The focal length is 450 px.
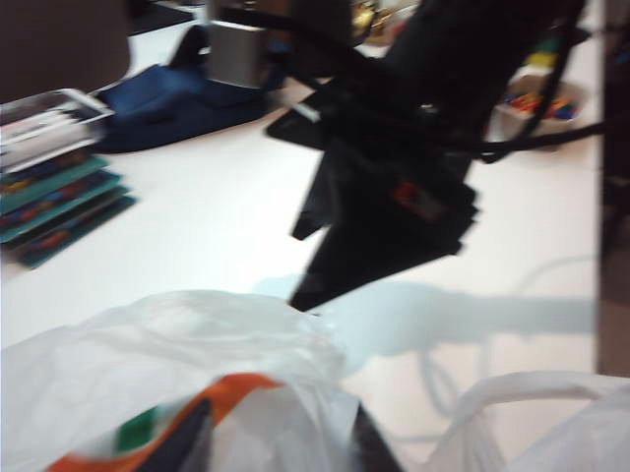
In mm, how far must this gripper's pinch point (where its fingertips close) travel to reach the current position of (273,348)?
260

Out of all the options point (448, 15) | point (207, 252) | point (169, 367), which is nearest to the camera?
point (448, 15)

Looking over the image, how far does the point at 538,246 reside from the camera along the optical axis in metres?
0.47

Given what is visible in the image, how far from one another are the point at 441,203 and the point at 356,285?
0.210 feet

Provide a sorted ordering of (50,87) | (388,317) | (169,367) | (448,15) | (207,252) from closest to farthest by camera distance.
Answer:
1. (448,15)
2. (169,367)
3. (388,317)
4. (207,252)
5. (50,87)

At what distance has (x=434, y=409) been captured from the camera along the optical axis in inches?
12.49

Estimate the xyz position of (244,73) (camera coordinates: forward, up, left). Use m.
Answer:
(0.188, 0.069, 0.033)

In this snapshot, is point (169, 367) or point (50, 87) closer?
point (169, 367)

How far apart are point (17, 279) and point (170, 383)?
188mm

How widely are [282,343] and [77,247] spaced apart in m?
0.23

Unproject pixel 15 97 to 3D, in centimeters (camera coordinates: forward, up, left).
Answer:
(55.7, 17.4, 38.4)

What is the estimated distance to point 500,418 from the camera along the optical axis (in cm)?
31.5

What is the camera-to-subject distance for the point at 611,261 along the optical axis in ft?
4.81

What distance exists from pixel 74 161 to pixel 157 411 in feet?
0.95

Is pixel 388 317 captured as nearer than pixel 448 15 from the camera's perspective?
No

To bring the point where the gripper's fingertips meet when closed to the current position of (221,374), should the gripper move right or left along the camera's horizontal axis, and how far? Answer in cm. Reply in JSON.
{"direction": "left", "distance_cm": 6.4}

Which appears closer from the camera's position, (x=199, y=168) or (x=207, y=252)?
(x=207, y=252)

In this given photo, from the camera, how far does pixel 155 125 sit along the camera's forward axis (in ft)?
1.88

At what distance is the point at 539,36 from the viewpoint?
19.0 centimetres

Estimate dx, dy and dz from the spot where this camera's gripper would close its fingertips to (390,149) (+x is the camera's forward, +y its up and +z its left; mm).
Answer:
(103, 77, -39)

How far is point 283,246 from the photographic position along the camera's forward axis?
0.44m

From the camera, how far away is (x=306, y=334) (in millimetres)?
360

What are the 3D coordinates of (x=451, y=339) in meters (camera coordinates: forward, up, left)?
(0.365, -0.084, -0.104)

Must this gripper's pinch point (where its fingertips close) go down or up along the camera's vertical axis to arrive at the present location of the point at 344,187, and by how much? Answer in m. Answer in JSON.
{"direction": "up", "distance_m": 0.058}

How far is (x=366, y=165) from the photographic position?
0.17 metres

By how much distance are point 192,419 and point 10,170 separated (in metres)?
0.44

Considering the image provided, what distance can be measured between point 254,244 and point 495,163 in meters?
0.35
